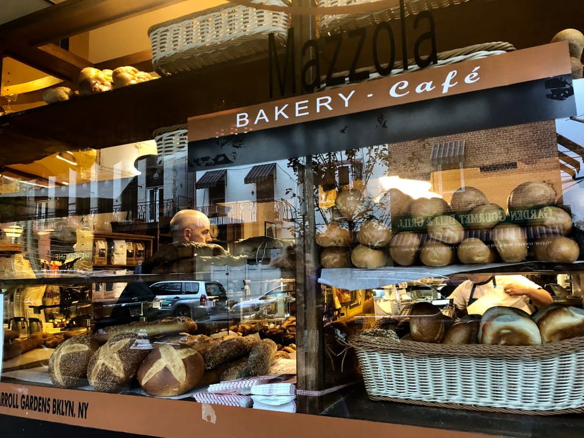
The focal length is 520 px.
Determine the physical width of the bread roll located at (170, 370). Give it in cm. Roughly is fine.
25 cm.

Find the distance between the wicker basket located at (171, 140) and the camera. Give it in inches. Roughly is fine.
87 in.

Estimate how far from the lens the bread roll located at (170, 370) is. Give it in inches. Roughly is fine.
73 in.

